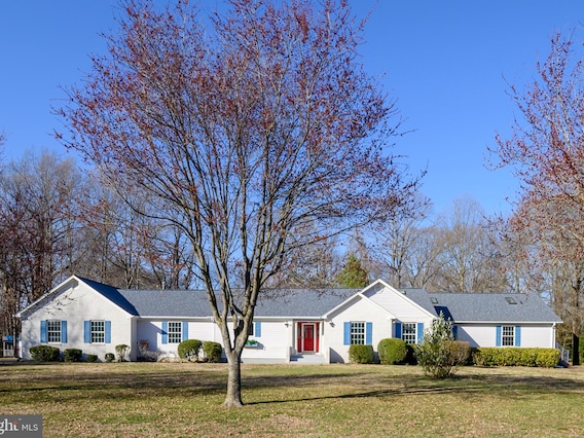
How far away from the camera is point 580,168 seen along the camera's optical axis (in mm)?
10224

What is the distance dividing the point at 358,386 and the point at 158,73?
37.0 ft

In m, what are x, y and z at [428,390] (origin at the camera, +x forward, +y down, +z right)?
(17.67, 4.97, 3.96)

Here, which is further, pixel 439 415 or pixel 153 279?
pixel 153 279

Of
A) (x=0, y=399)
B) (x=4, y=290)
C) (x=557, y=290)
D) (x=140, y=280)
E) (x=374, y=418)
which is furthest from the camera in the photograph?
(x=140, y=280)

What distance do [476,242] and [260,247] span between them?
118 feet

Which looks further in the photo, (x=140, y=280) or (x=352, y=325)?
(x=140, y=280)

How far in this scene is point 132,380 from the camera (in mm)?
19995

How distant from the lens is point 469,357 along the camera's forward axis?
29.7 metres

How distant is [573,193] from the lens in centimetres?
1063

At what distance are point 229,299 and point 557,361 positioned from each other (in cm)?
2241

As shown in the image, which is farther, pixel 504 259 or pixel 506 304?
pixel 506 304

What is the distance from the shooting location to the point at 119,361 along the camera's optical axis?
30510 mm

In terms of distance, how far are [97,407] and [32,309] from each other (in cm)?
2016

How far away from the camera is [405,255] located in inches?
1856

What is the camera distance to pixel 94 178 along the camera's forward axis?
13.8 meters

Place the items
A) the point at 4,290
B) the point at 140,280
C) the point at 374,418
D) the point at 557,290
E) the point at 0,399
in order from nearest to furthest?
the point at 374,418 → the point at 0,399 → the point at 4,290 → the point at 557,290 → the point at 140,280

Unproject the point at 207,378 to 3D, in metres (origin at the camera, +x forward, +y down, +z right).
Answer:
(20.85, 5.46, -2.89)

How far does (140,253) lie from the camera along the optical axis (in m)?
13.0

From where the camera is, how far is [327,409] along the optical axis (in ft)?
43.9

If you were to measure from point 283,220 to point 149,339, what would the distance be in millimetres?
20869

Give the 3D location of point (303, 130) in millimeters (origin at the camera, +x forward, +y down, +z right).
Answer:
(13099, -1911, 255)

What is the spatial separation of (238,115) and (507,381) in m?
14.2
